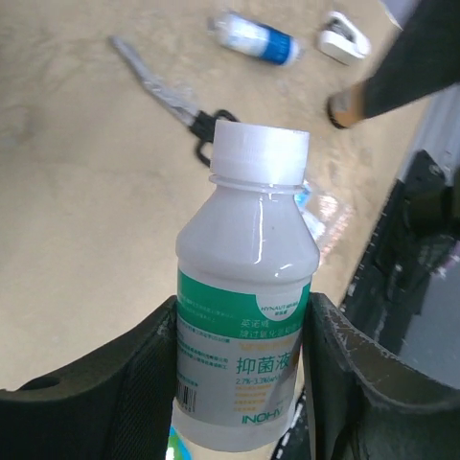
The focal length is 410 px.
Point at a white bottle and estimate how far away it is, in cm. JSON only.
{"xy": [247, 253], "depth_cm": 11.1}
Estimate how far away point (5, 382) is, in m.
0.289
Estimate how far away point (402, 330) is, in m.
0.529
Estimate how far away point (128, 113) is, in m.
0.359
